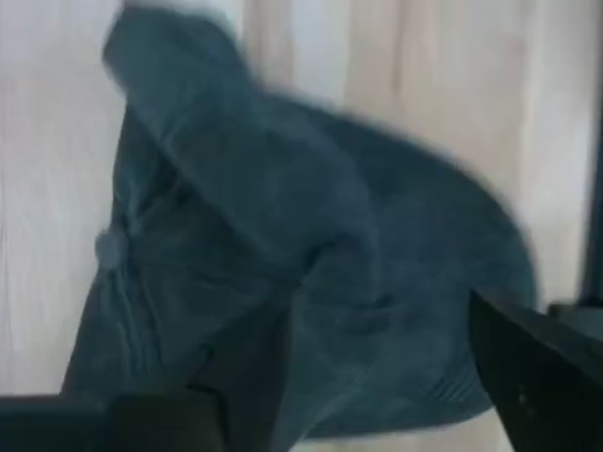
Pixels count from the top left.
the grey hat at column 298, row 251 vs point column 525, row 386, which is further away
The grey hat at column 298, row 251
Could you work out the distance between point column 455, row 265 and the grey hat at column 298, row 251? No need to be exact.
71 mm
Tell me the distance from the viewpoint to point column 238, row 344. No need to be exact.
75 mm
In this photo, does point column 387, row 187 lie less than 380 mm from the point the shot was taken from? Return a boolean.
True
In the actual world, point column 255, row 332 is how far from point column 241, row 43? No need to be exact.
141 mm
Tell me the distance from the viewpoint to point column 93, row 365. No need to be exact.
166 mm
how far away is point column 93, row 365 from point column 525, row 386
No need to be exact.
156 mm
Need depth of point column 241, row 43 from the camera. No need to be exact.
179 mm
